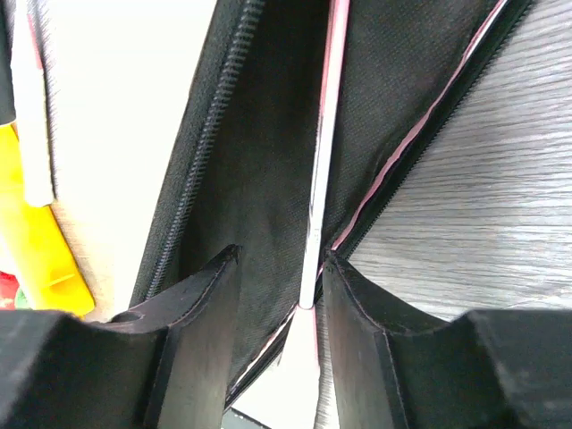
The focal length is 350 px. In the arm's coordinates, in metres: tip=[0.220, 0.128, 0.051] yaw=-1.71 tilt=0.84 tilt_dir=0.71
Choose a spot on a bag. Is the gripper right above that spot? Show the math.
Bag: at (237, 182)
Going straight down, the gripper lands at: (312, 239)
Offset right in the picture ≈ -0.048 m
Offset up in the picture ≈ 0.020 m
Picture right, in the arm's axes = (cos(yaw), sin(yaw)) = (cos(-1.71), sin(-1.71)) = (-0.139, -0.990)
Picture up, in the arm's axes = (-sin(yaw), cos(yaw)) = (0.990, -0.139)
Move = offset right × picture right + offset up × picture up = -0.048 × (-0.139, -0.990) + 0.020 × (0.990, -0.139) = (0.026, 0.045) m
Target = tip + move = (0.220, 0.128) + (0.026, 0.045) = (0.246, 0.173) m
Distance to move = √(0.026² + 0.045²) = 0.052 m
Lined up (within 0.02 m)? 0.052 ≥ 0.02, so no
